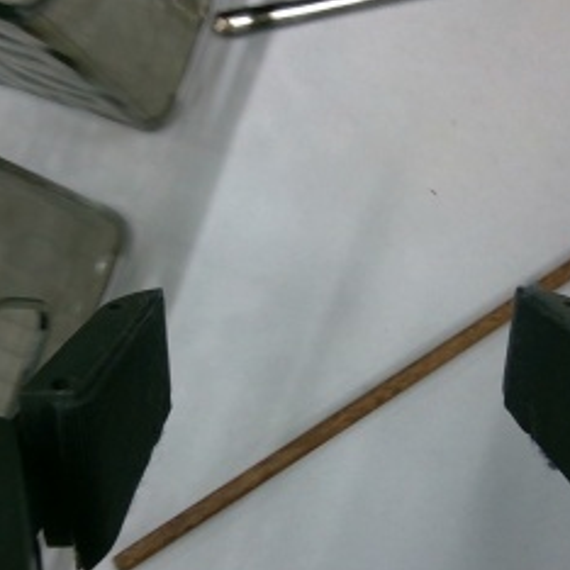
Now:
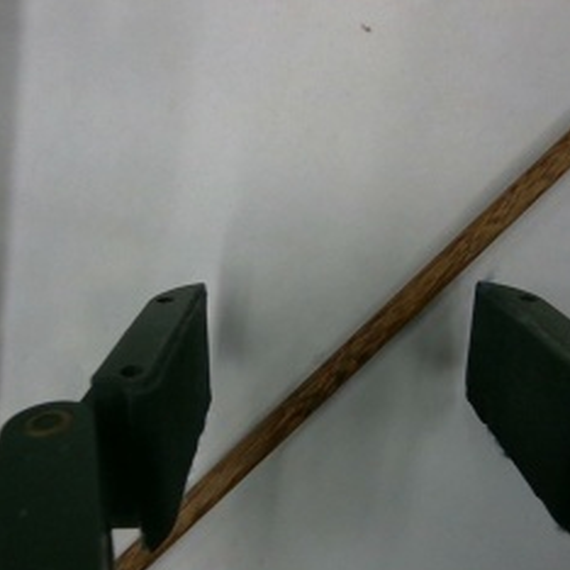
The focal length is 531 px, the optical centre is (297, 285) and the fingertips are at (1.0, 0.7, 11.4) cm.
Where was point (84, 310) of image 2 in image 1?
[221, 324]
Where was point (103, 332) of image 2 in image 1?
[230, 342]
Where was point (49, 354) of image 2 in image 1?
[193, 351]
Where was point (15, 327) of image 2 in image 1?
[174, 329]
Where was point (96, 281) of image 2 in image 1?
[235, 308]
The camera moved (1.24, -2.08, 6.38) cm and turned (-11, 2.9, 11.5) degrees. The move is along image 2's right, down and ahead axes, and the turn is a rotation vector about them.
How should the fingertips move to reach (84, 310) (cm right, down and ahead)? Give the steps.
In image 1: (221, 324)
Lens distortion: small
With the camera's turn undone = (221, 324) rotated by (11, -2.9, -11.5) degrees = (192, 240)
Shift in x = 192 - 84 = 108 px
Pixels from centre = 192 - 297 = -105 px
Depth = (focal length * move right - pixels from centre * move ahead) / shift = (531 * 1.24 - (-105) * 6.38) / 108 = (658.44 - (-669.9)) / 108 = 1328.34 / 108 = 12.3 cm
Right of the camera = (x - centre x) * depth / focal length = (84 - 297) * 12.3 / 531 = -4.9 cm
Down from the camera = (y - centre y) * depth / focal length = (310 - 285) * 12.3 / 531 = 0.6 cm
From the fingertips = (right, down, depth) - fingertips = (-4.9, 0.6, 12.3) - (1.0, 0.7, 11.4) = (-5.9, -0.1, 0.9) cm
Between the fingers? no
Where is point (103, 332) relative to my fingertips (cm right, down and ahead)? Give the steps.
In image 1: (230, 342)
Lens distortion: small
With the camera's turn undone = (230, 342) rotated by (11, -2.9, -11.5) degrees = (206, 255)
Shift in x = 206 - 103 = 103 px
Pixels from centre = 206 - 297 = -91 px
Depth = (focal length * move right - pixels from centre * move ahead) / shift = (531 * 1.24 - (-91) * 6.38) / 103 = (658.44 - (-580.58)) / 103 = 1239.02 / 103 = 12.0 cm
Right of the camera = (x - centre x) * depth / focal length = (103 - 297) * 12.0 / 531 = -4.4 cm
Down from the camera = (y - centre y) * depth / focal length = (332 - 285) * 12.0 / 531 = 1.1 cm
From the fingertips = (right, down, depth) - fingertips = (-4.4, 1.1, 12.0) - (1.0, 0.7, 11.4) = (-5.4, 0.4, 0.6) cm
Between the fingers? no
